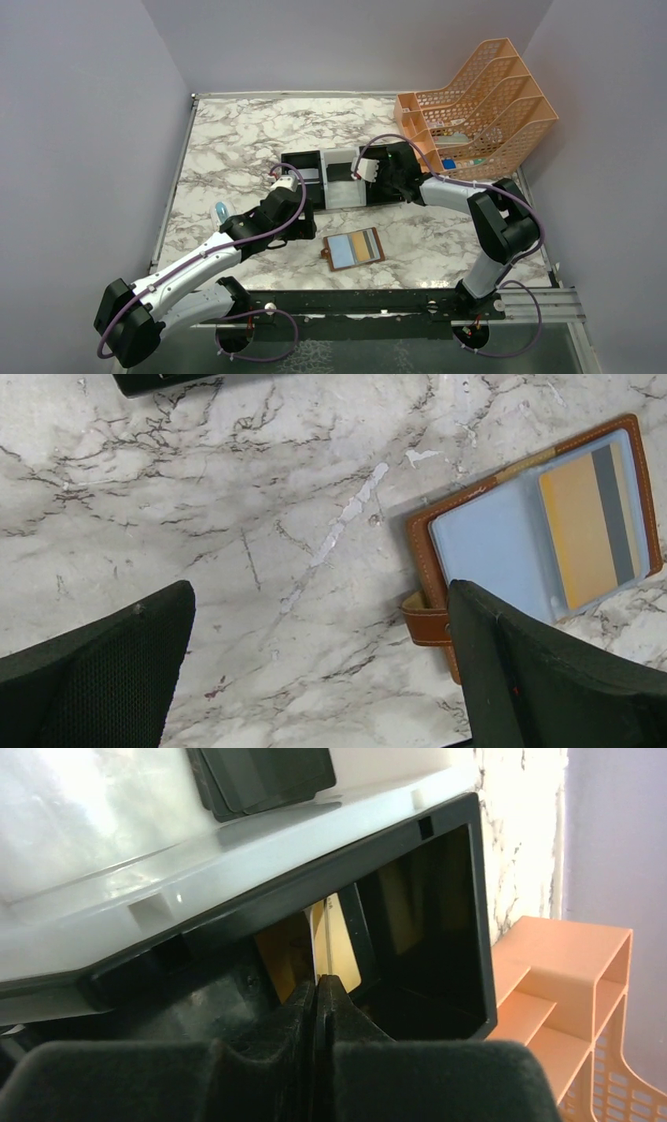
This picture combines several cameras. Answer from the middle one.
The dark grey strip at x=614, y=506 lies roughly 0.20 m from the fingertips.
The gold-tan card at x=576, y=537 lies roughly 0.18 m from the fingertips.
